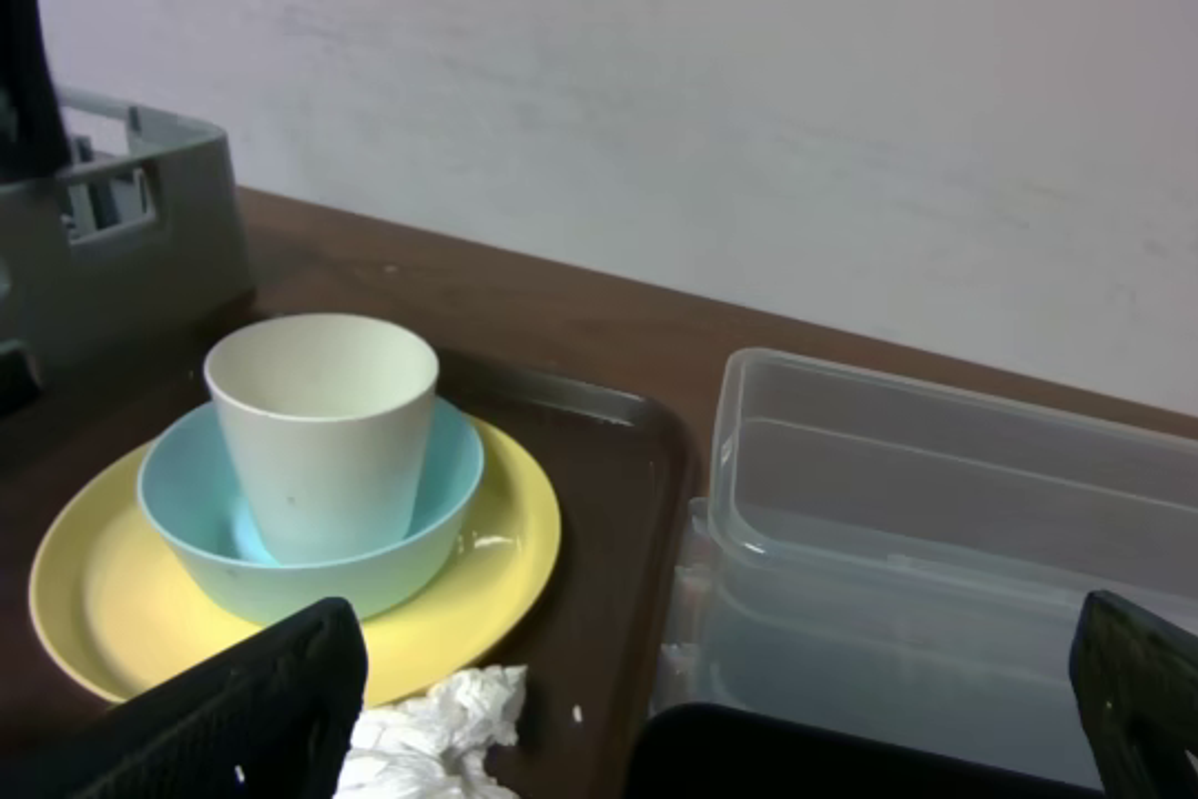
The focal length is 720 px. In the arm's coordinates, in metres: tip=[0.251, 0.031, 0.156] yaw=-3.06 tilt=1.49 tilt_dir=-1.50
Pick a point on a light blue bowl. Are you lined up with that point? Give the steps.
Light blue bowl: pixel (189, 491)
Going straight down, the gripper lands: below the image
Gap right in the image ≈ -0.183 m
Gap up in the image ≈ 0.157 m
Image right, in the arm's axes = (cos(yaw), sin(yaw)) = (cos(-3.06), sin(-3.06)) = (-0.997, -0.082)
Image up, in the arm's axes = (-sin(yaw), cos(yaw)) = (0.082, -0.997)
Move = gap right × image right + gap up × image up = -0.183 × (-0.997, -0.082) + 0.157 × (0.082, -0.997) = (0.195, -0.142) m
Goal = tip + move = (0.251, 0.031) + (0.195, -0.142) = (0.446, -0.111) m
Length of the move = √(0.195² + (-0.142)²) = 0.241 m
Lined up (within 0.02 m)? 0.241 ≥ 0.02, so no
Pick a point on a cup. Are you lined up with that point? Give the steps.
Cup: pixel (322, 378)
Going straight down, the gripper lands: below the image
Gap right in the image ≈ -0.145 m
Gap up in the image ≈ 0.191 m
Image right, in the arm's axes = (cos(yaw), sin(yaw)) = (cos(-3.06), sin(-3.06)) = (-0.997, -0.082)
Image up, in the arm's axes = (-sin(yaw), cos(yaw)) = (0.082, -0.997)
Move = gap right × image right + gap up × image up = -0.145 × (-0.997, -0.082) + 0.191 × (0.082, -0.997) = (0.160, -0.179) m
Goal = tip + move = (0.251, 0.031) + (0.160, -0.179) = (0.411, -0.148) m
Length of the move = √(0.160² + (-0.179)²) = 0.240 m
Lined up (within 0.02 m)? 0.240 ≥ 0.02, so no
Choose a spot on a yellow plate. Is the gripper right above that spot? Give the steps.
Yellow plate: pixel (129, 624)
Going straight down, the gripper lands: below the image
Gap right in the image ≈ -0.180 m
Gap up in the image ≈ 0.112 m
Image right, in the arm's axes = (cos(yaw), sin(yaw)) = (cos(-3.06), sin(-3.06)) = (-0.997, -0.082)
Image up, in the arm's axes = (-sin(yaw), cos(yaw)) = (0.082, -0.997)
Move = gap right × image right + gap up × image up = -0.180 × (-0.997, -0.082) + 0.112 × (0.082, -0.997) = (0.189, -0.097) m
Goal = tip + move = (0.251, 0.031) + (0.189, -0.097) = (0.440, -0.066) m
Length of the move = √(0.189² + (-0.097)²) = 0.212 m
Lined up (within 0.02 m)? 0.212 ≥ 0.02, so no
